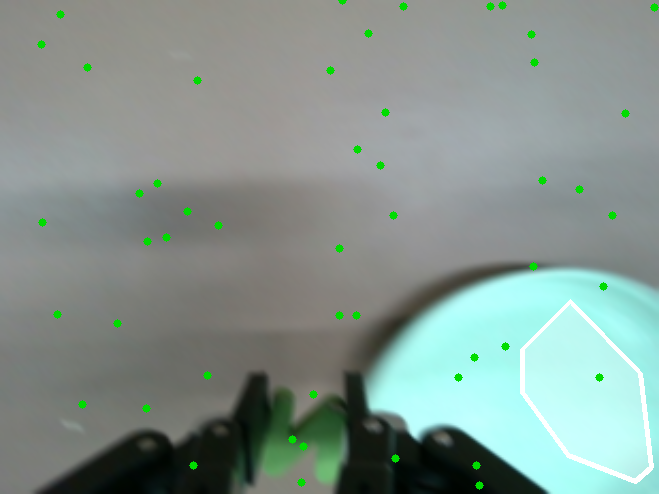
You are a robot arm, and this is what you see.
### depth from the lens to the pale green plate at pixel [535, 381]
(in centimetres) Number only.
22

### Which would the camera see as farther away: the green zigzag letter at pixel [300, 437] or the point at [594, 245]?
point at [594, 245]

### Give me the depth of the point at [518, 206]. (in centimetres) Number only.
21

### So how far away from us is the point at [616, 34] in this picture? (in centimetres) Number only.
20

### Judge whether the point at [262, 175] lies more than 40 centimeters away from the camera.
no

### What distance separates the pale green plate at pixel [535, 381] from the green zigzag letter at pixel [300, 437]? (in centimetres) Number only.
15

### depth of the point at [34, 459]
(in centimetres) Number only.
23

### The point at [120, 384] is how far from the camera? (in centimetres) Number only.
22

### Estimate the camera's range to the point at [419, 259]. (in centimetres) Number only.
21

